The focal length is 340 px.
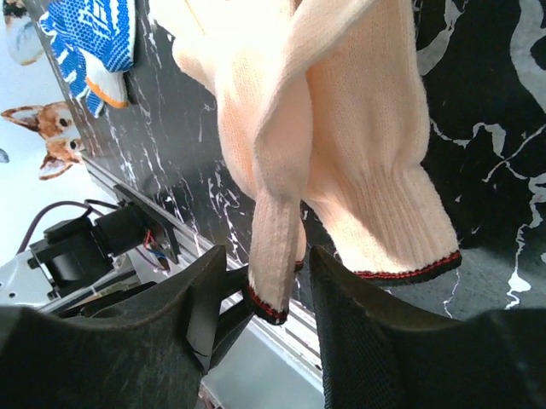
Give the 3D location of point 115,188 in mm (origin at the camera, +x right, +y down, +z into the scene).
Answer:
(-263, -32, 555)

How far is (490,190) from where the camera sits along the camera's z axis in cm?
12.0

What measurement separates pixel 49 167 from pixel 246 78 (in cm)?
68.9

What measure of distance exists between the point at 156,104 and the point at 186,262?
21.5 cm

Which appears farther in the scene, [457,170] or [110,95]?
[110,95]

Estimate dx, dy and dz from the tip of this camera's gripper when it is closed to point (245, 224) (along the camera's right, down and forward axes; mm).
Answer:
(-21, -6, 129)

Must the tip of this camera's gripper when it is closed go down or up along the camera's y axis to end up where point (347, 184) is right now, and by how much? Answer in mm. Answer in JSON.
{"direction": "up", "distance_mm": 29}

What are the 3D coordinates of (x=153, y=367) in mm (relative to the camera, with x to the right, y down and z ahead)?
(-23, 31, 64)

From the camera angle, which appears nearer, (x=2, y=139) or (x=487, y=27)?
(x=487, y=27)

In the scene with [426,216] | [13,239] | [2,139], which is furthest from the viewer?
[13,239]

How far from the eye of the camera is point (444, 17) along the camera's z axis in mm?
109

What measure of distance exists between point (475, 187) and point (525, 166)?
0.058 feet

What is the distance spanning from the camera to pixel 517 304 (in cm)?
13.1

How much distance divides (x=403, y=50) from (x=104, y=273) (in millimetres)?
456

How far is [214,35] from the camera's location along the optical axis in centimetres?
18.1

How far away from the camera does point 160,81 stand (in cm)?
28.3

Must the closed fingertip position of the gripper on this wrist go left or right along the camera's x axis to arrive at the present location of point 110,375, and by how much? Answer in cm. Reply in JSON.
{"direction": "left", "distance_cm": 2.4}

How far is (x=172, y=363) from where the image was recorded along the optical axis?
7.6 centimetres

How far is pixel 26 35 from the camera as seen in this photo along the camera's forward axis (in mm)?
591

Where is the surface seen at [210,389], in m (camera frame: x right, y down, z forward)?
(-0.092, 0.265, 0.483)

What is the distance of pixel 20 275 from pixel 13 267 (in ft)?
0.041

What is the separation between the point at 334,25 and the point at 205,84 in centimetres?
12.8

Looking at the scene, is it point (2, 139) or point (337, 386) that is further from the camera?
point (2, 139)

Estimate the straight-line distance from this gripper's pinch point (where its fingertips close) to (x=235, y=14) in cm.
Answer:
11.6

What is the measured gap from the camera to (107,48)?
31.4 cm

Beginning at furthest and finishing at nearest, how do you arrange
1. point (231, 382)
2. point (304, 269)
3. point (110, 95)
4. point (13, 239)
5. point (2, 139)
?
point (13, 239)
point (2, 139)
point (231, 382)
point (110, 95)
point (304, 269)

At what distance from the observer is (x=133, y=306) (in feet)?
0.257
